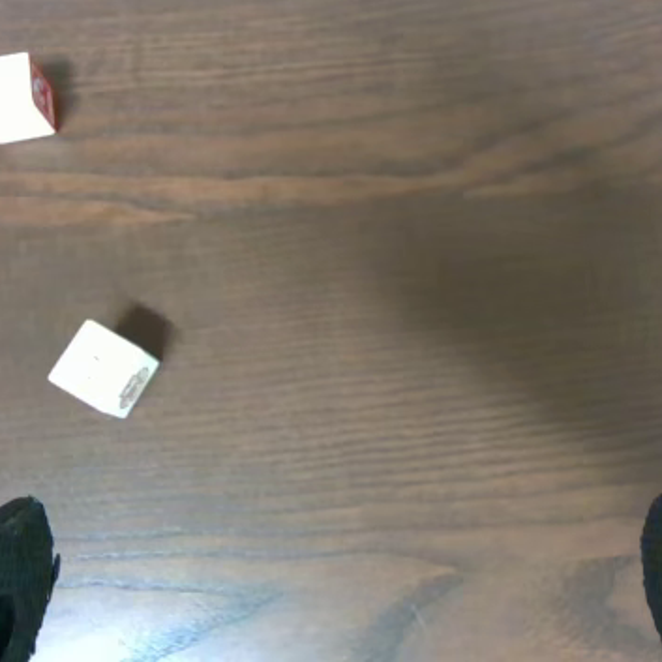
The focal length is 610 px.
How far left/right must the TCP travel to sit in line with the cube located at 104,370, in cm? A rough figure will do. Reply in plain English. The sideways correction needed to align the end effector with the cube located at 104,370 is 10 centimetres left.
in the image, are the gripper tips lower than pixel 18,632 No.
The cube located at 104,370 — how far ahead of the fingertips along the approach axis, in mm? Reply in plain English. The along-axis distance from the fingertips to the cube located at 104,370 works out to 153 millimetres.
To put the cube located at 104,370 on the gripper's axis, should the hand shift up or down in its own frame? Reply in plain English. For pointing at the cube located at 104,370, the required vertical shift in the gripper frame is down.
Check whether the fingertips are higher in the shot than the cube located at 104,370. No.
